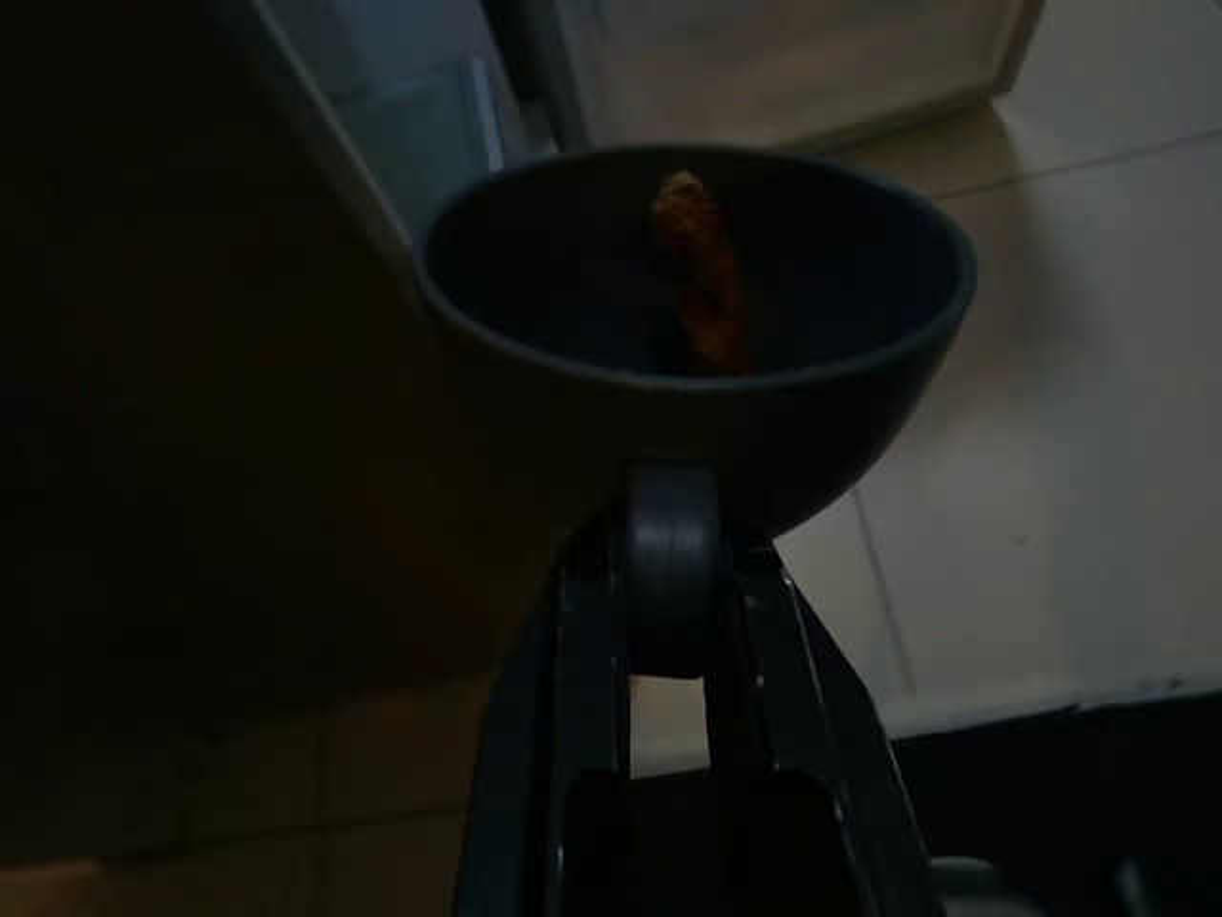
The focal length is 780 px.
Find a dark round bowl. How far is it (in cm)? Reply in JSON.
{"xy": [802, 425], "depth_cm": 10.2}
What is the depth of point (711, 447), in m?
0.101
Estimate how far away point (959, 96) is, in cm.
81.9
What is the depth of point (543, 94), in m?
0.666
